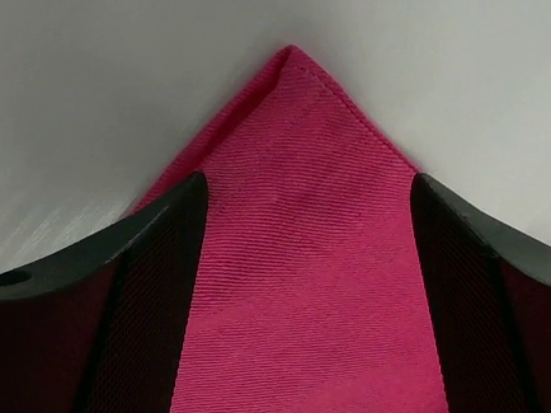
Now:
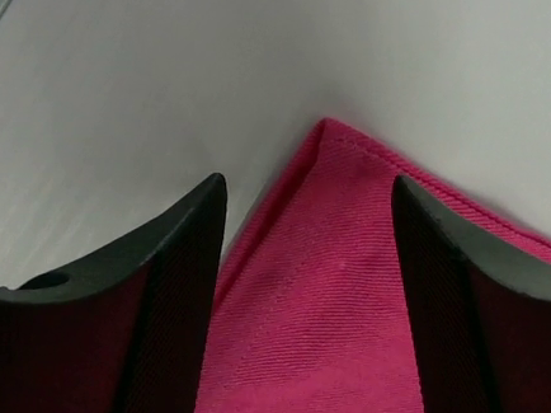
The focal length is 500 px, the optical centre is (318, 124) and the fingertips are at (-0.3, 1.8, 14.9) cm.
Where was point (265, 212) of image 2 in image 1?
[214, 129]
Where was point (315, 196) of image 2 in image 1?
[268, 121]
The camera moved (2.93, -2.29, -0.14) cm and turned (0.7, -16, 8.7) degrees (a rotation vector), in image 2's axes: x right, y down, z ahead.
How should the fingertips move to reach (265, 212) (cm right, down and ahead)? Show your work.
Same point in image 1: (214, 129)
Lens distortion: small
Corrected for the turn = (214, 129) rotated by (-0.7, 16, -8.7) degrees = (357, 140)
Parallax in x = 357 - 265 = 92 px
Pixels from centre = 357 - 318 = 39 px
Depth = (focal length * move right - pixels from centre * move ahead) / parallax = (500 * 2.93 - 39 * (-0.14)) / 92 = (1465 - (-5.46)) / 92 = 1470.46 / 92 = 16.0 cm
Right of the camera = (x - centre x) * depth / focal length = (265 - 318) * 16.0 / 500 = -1.7 cm
Down from the camera = (y - centre y) * depth / focal length = (212 - 124) * 16.0 / 500 = 2.8 cm
From the fingertips = (right, down, depth) - fingertips = (-1.7, 2.8, 16.0) - (-0.3, 1.8, 14.9) = (-1.4, 1.0, 1.1) cm
Between the fingers? maybe
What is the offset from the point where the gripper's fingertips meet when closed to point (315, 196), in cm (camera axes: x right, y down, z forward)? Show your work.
Same point in image 1: (268, 121)
Lens distortion: small
Corrected for the turn = (268, 121) rotated by (-0.7, 16, -8.7) degrees = (409, 124)
Parallax in x = 409 - 315 = 94 px
Pixels from centre = 409 - 318 = 91 px
Depth = (focal length * move right - pixels from centre * move ahead) / parallax = (500 * 2.93 - 91 * (-0.14)) / 94 = (1465 - (-12.74)) / 94 = 1477.74 / 94 = 15.7 cm
Right of the camera = (x - centre x) * depth / focal length = (315 - 318) * 15.7 / 500 = -0.1 cm
Down from the camera = (y - centre y) * depth / focal length = (196 - 124) * 15.7 / 500 = 2.3 cm
From the fingertips = (right, down, depth) - fingertips = (-0.1, 2.3, 15.7) - (-0.3, 1.8, 14.9) = (0.2, 0.5, 0.8) cm
Between the fingers? yes
